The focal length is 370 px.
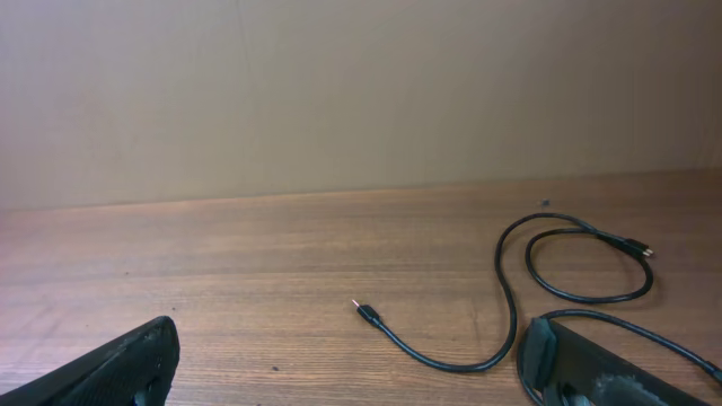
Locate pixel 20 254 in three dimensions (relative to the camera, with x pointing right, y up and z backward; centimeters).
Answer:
(-51.2, -8.0, -55.2)

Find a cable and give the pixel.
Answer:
(508, 293)

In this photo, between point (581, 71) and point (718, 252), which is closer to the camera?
point (718, 252)

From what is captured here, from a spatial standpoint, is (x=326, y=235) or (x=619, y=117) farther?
(x=619, y=117)

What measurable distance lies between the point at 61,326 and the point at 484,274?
0.463 m

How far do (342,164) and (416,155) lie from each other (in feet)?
0.414

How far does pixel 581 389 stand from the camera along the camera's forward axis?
74 millimetres

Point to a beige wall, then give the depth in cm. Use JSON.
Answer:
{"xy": [361, 90], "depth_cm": 57.0}

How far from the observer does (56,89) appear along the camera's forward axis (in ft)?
1.996

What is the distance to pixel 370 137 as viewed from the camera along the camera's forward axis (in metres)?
0.601

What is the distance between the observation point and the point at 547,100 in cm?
55.2

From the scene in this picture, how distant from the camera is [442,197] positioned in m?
0.579

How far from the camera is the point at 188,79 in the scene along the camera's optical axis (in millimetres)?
583

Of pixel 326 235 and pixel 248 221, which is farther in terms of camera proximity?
pixel 248 221

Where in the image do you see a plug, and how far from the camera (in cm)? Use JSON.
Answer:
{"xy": [363, 310], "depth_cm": 36.2}

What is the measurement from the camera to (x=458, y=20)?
20.28 inches

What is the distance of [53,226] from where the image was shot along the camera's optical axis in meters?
0.635

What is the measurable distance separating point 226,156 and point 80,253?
0.850 feet

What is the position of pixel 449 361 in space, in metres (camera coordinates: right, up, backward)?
(0.077, -0.133, -0.304)

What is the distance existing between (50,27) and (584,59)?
2.655 ft
